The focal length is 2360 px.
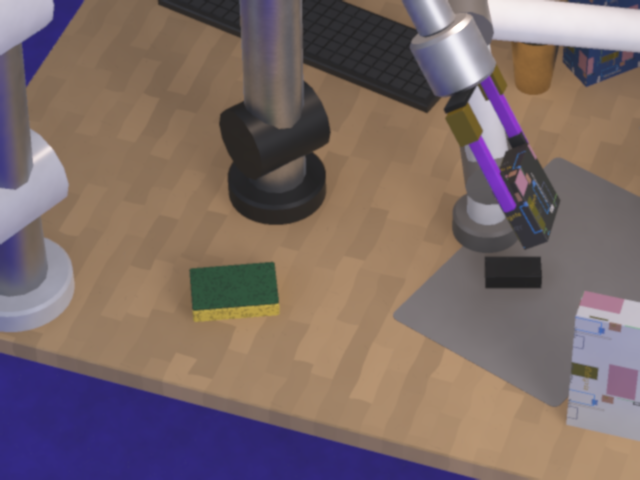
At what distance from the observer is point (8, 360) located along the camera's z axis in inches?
149.08

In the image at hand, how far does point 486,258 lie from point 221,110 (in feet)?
1.482

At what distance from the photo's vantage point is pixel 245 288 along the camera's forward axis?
112.16 inches

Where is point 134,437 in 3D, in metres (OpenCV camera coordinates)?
(-0.289, 0.308, 3.668)

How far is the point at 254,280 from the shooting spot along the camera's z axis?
2.858 m

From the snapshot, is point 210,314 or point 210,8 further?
point 210,8

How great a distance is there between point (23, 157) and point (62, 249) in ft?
0.744

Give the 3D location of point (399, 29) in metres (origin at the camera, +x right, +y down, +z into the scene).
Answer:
(0.108, -0.286, 3.200)

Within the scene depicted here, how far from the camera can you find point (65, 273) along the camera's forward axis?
9.385 feet

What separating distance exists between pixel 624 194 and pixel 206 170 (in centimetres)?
53.6

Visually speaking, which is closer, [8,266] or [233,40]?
[8,266]

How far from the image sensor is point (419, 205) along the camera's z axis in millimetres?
2982

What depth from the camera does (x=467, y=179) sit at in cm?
283.3

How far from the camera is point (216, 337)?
2829mm

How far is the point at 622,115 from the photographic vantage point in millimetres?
3095

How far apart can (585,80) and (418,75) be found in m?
0.222

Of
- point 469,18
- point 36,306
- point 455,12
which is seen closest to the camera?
point 469,18
